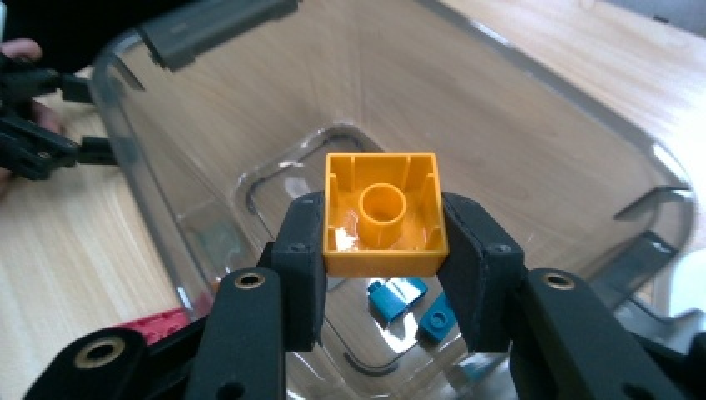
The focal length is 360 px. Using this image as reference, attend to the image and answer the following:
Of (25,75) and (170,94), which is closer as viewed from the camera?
(170,94)

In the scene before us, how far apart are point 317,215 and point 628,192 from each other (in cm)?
12.1

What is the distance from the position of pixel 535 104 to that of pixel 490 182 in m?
0.085

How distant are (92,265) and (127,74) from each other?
15.8 cm

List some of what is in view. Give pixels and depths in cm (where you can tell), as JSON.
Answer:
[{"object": "container", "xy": [515, 142], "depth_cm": 18.5}, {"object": "orange brick", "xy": [383, 250]}]

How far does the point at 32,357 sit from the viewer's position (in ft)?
0.781

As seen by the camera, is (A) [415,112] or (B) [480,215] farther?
(A) [415,112]

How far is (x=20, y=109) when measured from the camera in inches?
11.61

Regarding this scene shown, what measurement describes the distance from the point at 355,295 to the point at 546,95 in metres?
0.159

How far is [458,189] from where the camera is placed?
260 millimetres

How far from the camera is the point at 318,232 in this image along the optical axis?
84 millimetres

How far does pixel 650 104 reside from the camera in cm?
29.4

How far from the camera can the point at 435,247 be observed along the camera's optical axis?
3.77 inches

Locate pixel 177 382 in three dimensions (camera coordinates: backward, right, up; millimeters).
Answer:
(-59, -29, -30)

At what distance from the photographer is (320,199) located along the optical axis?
0.333 feet

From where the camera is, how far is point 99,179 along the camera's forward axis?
309mm

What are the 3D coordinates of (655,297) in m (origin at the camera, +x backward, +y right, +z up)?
(-0.220, 0.185, -0.060)

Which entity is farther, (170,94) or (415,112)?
(415,112)
